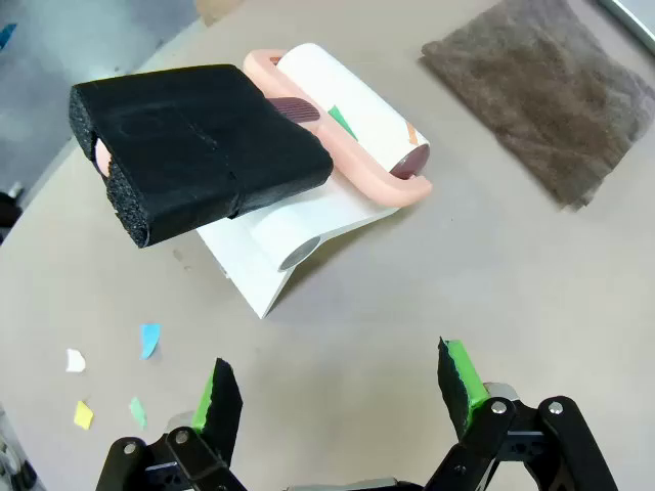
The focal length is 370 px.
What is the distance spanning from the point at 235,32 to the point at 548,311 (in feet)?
1.107

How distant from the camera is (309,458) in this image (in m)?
0.231

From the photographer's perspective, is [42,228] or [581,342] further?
[42,228]

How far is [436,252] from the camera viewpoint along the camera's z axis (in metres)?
0.237

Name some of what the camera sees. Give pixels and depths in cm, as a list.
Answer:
- white stand [298, 230]: 15.2 cm
- black foam block [195, 143]: 11.7 cm
- lint roller [358, 107]: 18.2 cm

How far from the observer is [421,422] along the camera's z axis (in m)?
0.226

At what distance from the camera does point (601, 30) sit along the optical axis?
23.8 centimetres

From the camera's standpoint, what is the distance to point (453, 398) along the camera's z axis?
0.119 meters

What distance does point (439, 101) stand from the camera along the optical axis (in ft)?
0.814

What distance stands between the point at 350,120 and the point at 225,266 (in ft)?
0.427

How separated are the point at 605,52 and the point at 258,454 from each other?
44.1 centimetres

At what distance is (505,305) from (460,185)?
8.7cm

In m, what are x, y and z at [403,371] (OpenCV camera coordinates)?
(0.045, 0.070, 0.231)

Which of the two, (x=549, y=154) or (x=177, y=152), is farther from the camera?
(x=549, y=154)

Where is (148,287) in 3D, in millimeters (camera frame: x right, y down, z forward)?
(-141, 18, 257)

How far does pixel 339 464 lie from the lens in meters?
0.228

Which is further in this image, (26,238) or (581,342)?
(26,238)

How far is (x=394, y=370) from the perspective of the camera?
0.232m
